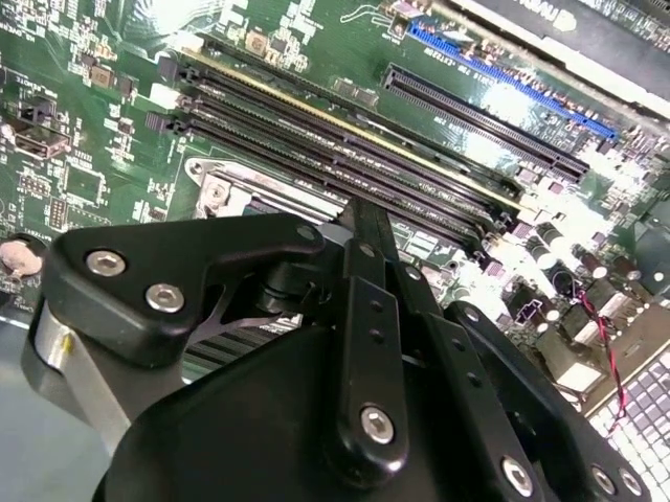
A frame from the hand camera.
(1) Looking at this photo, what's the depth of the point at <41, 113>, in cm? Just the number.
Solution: 17
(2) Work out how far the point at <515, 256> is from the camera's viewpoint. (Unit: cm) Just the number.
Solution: 20
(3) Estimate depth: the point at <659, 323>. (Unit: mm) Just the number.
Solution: 180
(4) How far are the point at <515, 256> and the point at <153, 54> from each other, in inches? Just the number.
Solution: 7
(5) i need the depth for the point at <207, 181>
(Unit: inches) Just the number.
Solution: 7
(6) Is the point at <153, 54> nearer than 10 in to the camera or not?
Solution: Yep.
